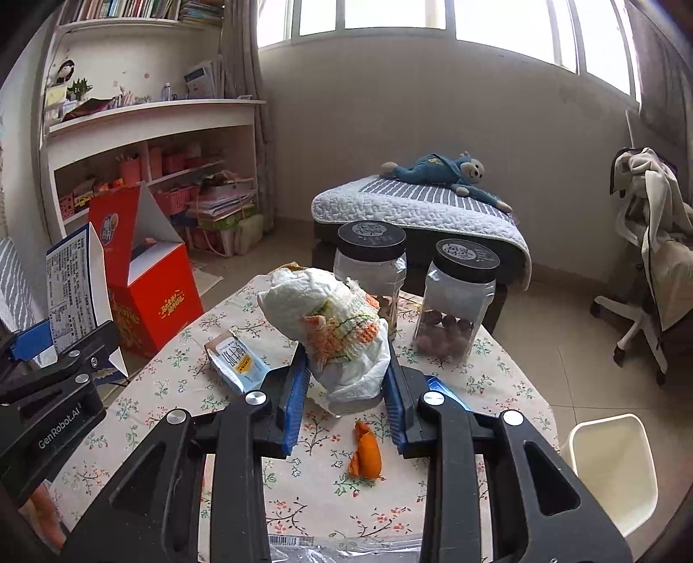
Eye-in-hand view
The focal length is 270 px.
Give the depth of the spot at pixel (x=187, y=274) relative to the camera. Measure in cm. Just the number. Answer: 71.5
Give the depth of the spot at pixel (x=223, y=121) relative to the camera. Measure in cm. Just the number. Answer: 89.2
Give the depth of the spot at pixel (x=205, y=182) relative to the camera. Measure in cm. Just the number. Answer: 103.0
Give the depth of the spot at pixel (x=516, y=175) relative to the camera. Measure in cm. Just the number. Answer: 91.4
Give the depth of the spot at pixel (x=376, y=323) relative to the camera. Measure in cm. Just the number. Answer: 10.2
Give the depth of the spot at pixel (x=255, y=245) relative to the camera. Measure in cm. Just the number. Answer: 130.6
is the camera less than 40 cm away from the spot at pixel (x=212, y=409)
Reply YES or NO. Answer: YES
